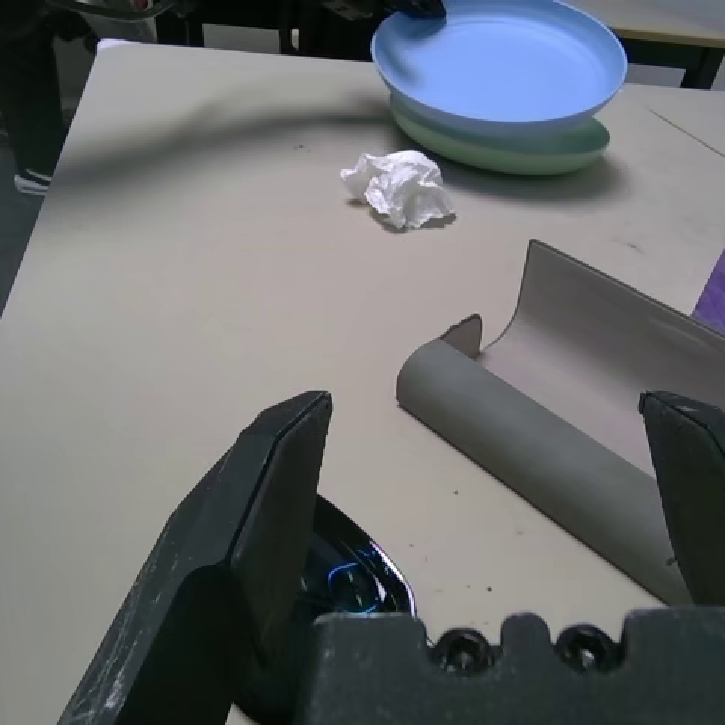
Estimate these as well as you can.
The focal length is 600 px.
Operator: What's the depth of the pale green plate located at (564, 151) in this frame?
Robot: 444 mm, roughly.
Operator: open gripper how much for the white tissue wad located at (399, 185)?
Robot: About 52 mm, judging by the image.
